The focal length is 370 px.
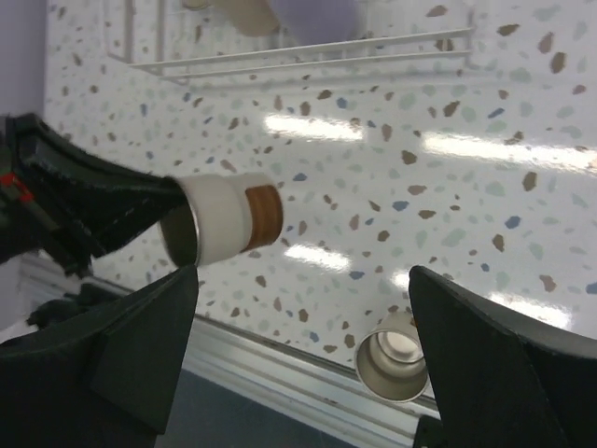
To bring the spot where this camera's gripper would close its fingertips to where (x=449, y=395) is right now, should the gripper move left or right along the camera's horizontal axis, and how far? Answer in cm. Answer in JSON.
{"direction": "right", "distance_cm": 4.4}

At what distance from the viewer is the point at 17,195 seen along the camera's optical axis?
0.208 metres

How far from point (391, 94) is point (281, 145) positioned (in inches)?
6.09

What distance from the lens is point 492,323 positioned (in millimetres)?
86

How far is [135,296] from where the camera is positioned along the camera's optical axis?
10.7 centimetres

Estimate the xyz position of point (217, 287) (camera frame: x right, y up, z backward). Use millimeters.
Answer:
(-133, -87, -557)

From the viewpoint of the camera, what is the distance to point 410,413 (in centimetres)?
45.3

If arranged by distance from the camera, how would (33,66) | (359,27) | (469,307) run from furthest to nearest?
(33,66)
(359,27)
(469,307)

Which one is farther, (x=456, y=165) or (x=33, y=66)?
(x=33, y=66)

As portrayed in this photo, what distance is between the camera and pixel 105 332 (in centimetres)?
8.1

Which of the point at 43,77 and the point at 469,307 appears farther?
the point at 43,77

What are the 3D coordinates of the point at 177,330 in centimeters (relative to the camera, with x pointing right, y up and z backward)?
(-4.4, -3.5, -12.5)

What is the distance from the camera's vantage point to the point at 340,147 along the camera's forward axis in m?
0.462

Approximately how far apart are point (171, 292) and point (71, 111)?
0.696m

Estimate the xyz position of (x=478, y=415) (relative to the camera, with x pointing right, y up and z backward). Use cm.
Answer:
(4.3, -4.6, -8.9)

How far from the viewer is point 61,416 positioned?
0.067 meters

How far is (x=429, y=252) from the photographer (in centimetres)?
42.9

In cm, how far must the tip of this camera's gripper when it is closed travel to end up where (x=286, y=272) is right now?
36.1

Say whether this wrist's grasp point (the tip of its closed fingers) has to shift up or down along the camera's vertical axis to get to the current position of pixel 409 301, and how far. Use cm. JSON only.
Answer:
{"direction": "down", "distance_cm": 7.0}

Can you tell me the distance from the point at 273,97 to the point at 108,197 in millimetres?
297

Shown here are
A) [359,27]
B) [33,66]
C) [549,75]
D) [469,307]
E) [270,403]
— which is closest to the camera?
[469,307]

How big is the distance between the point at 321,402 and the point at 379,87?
16.39 inches

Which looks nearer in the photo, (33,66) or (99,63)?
(99,63)

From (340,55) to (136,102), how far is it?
34.6 centimetres

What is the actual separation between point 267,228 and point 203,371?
38.5 cm

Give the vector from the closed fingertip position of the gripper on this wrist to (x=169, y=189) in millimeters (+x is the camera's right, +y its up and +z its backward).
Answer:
(-105, 49, -137)

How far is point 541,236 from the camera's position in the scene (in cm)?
38.3
